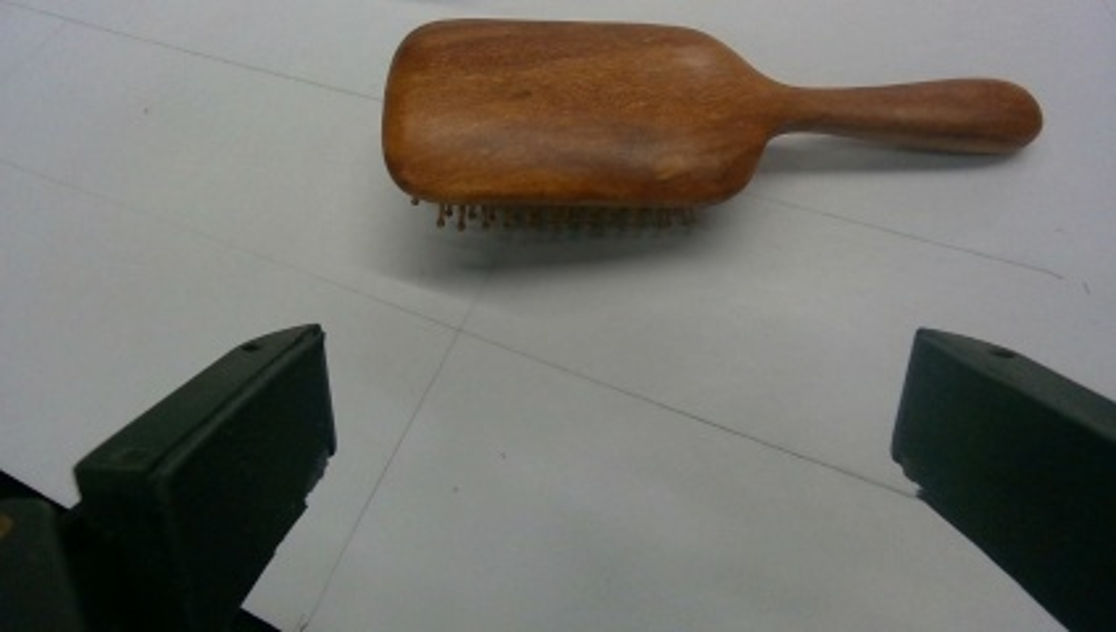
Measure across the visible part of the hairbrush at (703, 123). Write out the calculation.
Actual span ≈ 23.5 cm
Opposite edges: (382, 123), (1040, 123)
Span in pixels = 1040 - 382 = 658 px
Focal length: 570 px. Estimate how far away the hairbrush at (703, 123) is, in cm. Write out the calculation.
Distance from the camera = focal length * actual span / span in pixels = 570 * 23.5 / 658 = 20.4 cm
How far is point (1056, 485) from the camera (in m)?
0.07
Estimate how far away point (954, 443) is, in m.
0.08
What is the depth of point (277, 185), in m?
0.25
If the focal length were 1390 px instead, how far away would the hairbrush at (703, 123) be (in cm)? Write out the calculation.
Distance from the camera = focal length * actual span / span in pixels = 1390 * 23.5 / 658 = 49.6 cm
